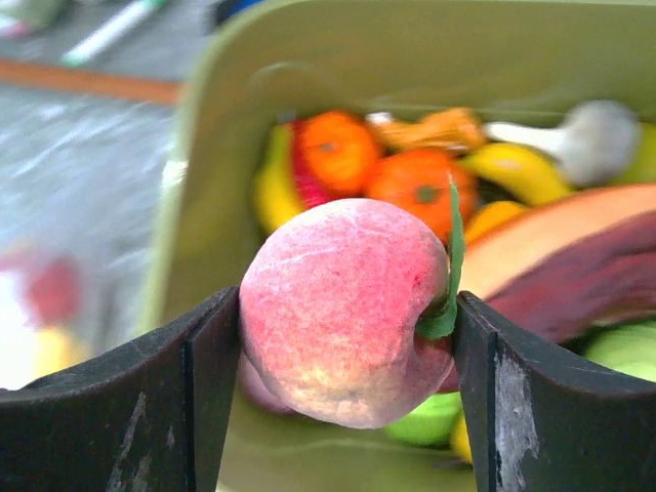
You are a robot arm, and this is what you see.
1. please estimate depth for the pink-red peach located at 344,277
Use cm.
11.6 centimetres
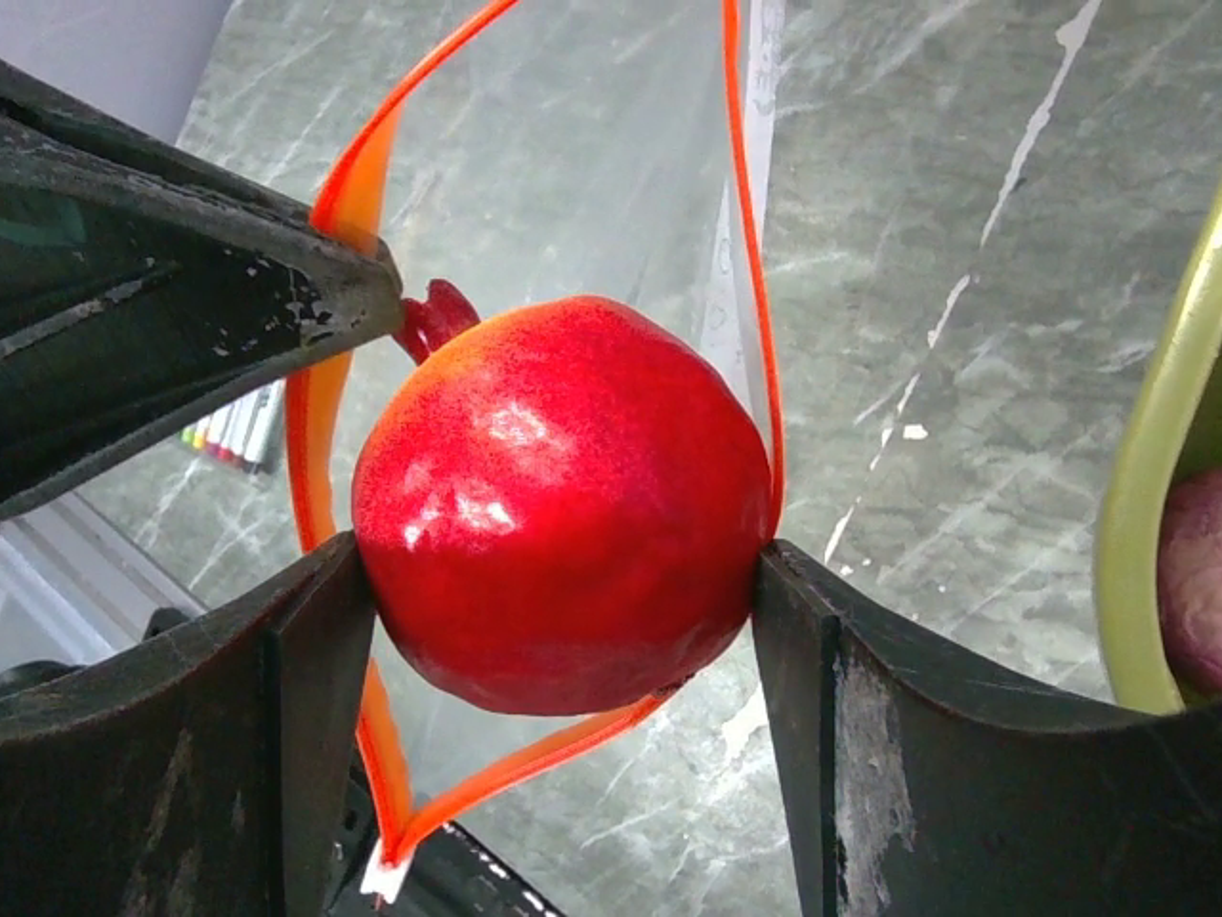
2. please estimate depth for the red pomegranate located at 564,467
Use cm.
12.0 centimetres
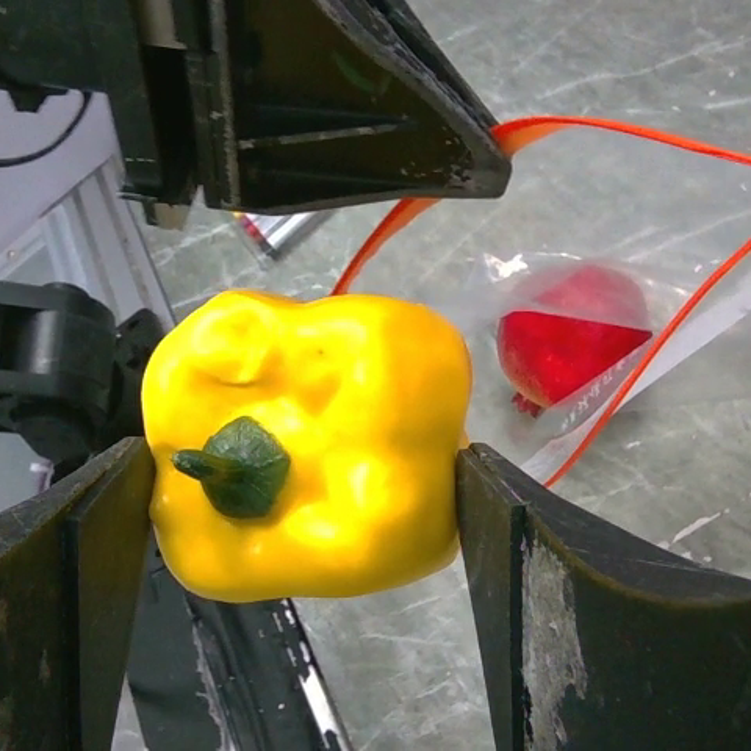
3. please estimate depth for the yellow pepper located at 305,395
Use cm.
13.4 centimetres
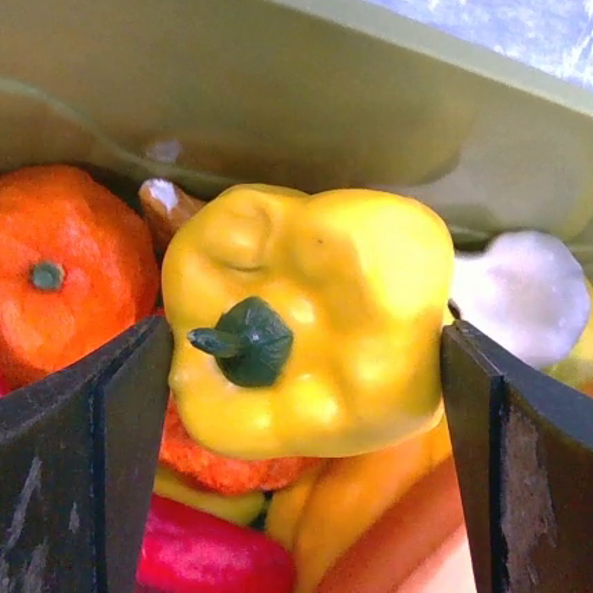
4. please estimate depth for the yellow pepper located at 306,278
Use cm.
13.9 centimetres
